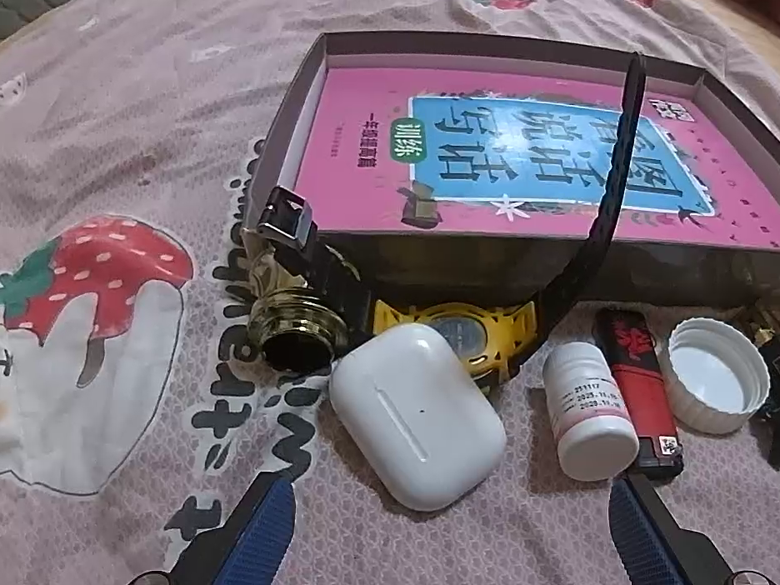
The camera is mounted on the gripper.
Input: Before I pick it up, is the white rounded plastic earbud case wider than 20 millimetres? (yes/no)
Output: Yes.
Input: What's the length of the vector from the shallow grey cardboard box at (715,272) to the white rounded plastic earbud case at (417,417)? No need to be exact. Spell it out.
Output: One hundred forty-four millimetres.
